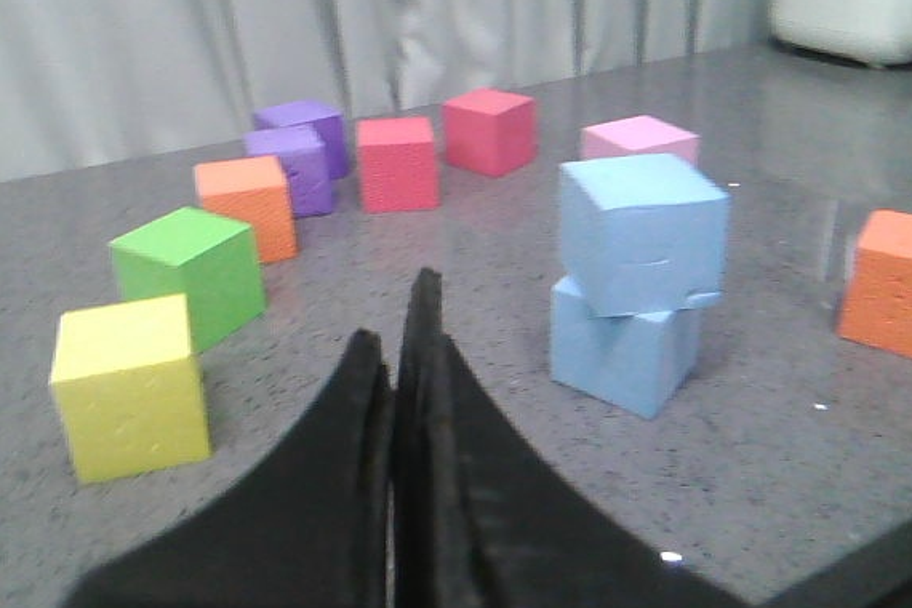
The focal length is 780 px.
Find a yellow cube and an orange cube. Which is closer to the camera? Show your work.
Yellow cube: at (125, 381), depth ~ 35.4 cm
Orange cube: at (882, 295), depth ~ 43.3 cm
Compare the depths: 35.4 < 43.3
Closer: yellow cube
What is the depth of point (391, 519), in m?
0.11
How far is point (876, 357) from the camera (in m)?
0.44
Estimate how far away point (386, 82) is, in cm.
87.2
